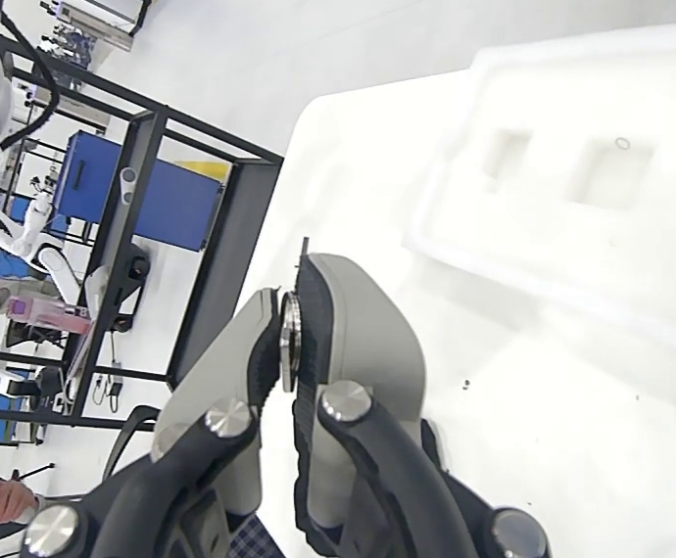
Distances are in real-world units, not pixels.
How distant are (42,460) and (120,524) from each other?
16.424ft

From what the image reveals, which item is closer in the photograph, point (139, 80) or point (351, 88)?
point (351, 88)

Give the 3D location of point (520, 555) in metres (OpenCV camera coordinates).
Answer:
(0.027, 0.041, 0.069)

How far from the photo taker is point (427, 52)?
4.942 feet

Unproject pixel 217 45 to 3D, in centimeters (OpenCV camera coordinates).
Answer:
(-85.3, -163.3, 320.5)

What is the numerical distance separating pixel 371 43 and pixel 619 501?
1762mm

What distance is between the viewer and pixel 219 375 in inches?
3.92

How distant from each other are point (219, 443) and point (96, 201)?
7.609 feet

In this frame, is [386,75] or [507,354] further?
[386,75]

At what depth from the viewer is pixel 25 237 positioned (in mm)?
2829

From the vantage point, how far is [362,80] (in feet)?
5.694

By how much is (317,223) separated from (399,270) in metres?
0.186

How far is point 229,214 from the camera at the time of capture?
1459mm

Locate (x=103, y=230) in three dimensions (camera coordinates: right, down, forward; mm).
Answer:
(-692, -143, 1317)

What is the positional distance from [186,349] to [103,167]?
110.7 cm

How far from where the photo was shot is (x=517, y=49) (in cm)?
42.3

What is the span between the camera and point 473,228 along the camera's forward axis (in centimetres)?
42.6

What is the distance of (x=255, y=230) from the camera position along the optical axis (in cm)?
128.4

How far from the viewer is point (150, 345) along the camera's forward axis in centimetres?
284.2

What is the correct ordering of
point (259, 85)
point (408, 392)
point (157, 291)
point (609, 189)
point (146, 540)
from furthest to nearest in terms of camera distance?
point (157, 291), point (259, 85), point (609, 189), point (408, 392), point (146, 540)

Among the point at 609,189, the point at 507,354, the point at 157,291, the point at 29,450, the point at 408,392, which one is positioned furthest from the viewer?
the point at 29,450

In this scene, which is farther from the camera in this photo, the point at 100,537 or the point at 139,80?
the point at 139,80
